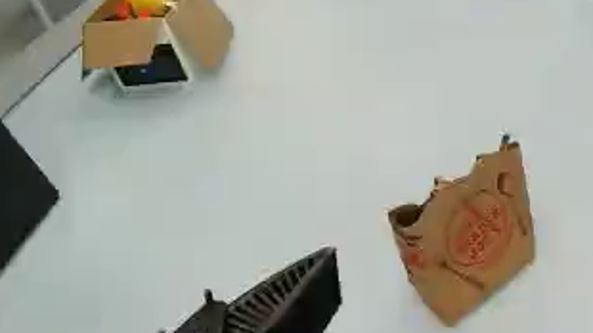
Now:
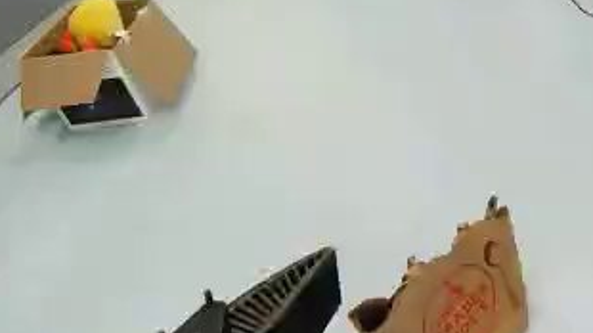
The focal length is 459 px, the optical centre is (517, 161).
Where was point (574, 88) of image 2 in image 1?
[580, 64]
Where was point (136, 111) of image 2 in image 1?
[182, 76]
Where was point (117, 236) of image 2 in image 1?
[172, 179]
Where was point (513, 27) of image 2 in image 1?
[524, 10]
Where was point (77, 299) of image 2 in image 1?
[140, 228]
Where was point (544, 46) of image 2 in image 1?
[552, 27]
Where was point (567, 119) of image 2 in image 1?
[572, 90]
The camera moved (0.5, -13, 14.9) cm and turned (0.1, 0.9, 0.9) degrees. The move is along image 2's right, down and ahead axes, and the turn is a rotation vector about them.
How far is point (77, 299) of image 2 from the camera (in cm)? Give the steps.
In image 1: (140, 228)
Lens distortion: too large to triangulate
Estimated depth ~ 107.5 cm
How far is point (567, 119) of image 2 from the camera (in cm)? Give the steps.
In image 1: (572, 90)
Lens distortion: small
Without the rotation = (572, 90) rotated by (-0.1, -0.9, -0.9) degrees = (564, 90)
Disparity in y = 90 - 119 = -29 px
Pixels from centre = 90 - 161 = -71 px
Depth = (focal length * move down - pixels from centre * move ahead) / disparity = (459 * (-13) - (-71) * 14.9) / (-29) = (-5967 - (-1057.9)) / (-29) = -4909.1 / (-29) = 169.3 cm
